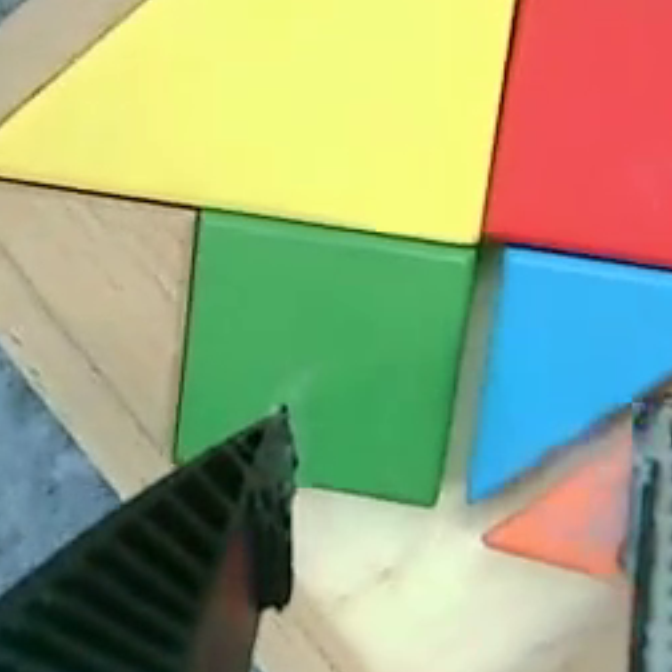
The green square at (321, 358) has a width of 3 cm.
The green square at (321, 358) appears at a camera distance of 15 cm.
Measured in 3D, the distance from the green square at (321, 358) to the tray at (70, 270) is 3 cm.
